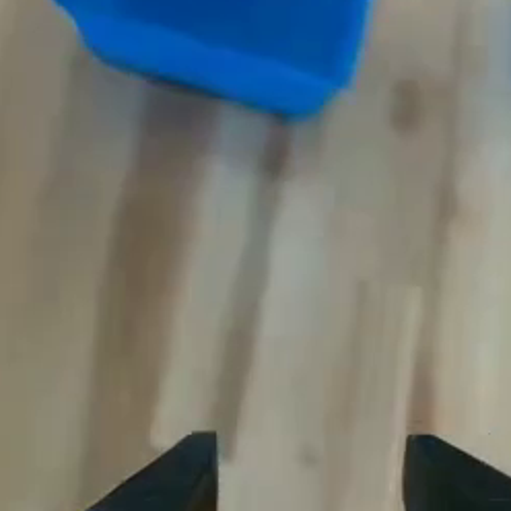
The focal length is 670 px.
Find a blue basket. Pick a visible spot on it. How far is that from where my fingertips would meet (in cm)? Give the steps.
Where the fingertips would meet: pixel (324, 467), depth ~ 11.0 cm
Blue basket: pixel (190, 36), depth ~ 33.2 cm
Forward = object depth - fingertip depth = 33.2 - 11.0 = 22.2 cm
Right of the fingertips ~ -4.6 cm
Down from the fingertips ~ -17.6 cm
Distance = sqrt(forward**2 + right**2 + down**2) = sqrt(22.2**2 + (-4.6)**2 + (-17.6)**2) = 28.7 cm
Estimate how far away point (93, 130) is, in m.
0.38
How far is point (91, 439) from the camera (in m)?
0.34
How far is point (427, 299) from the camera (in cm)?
38.3
